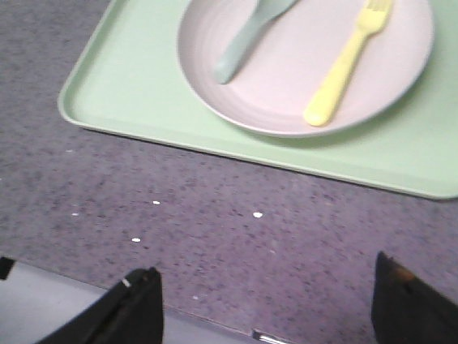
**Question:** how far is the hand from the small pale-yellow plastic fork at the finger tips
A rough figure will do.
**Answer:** 34 cm.

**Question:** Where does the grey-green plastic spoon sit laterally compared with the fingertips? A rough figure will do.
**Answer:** Left 3 cm.

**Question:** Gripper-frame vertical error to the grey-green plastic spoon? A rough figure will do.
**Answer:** Up 5 cm.

